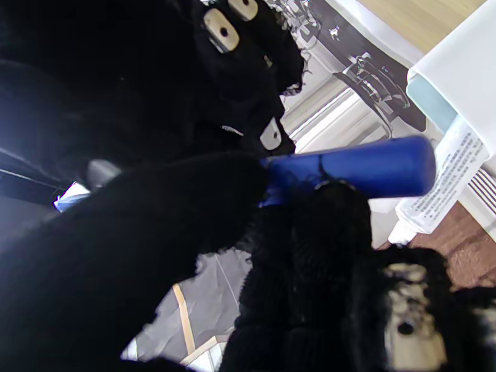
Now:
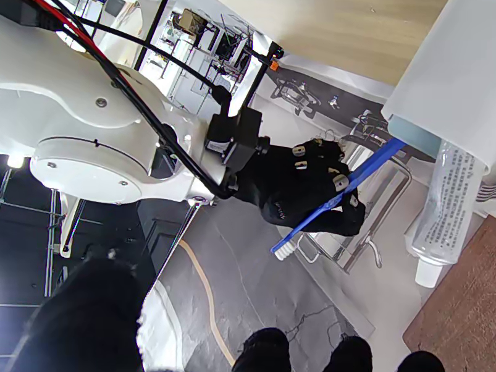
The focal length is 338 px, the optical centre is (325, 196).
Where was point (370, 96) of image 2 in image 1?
[374, 39]
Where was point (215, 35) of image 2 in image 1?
out of view
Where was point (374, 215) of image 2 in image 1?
hidden
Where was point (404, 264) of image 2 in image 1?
hidden
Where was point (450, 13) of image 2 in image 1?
out of view
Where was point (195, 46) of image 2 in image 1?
out of view
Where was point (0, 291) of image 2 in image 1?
out of view
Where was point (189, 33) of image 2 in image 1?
out of view
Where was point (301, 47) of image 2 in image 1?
out of view
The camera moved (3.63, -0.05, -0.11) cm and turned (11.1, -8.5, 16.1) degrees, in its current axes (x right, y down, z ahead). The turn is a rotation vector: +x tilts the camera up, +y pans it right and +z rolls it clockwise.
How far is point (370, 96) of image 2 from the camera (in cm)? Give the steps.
Same point in image 1: (374, 39)
Lens distortion: small
Corrected for the turn = (374, 39) rotated by (-11.1, 8.5, -16.1) degrees = (386, 96)
Shift in x = 386 - 370 = 16 px
Pixels from centre = 386 - 325 = 61 px
Depth = (focal length × move right - pixels from centre × move ahead) / shift = (338 × 3.63 - 61 × (-0.11)) / 16 = (1226.94 - (-6.71)) / 16 = 1233.65 / 16 = 77.1 cm
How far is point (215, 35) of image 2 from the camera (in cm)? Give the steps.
Same point in image 1: out of view, so can't triangulate
Estimated depth ≈ 475.9 cm
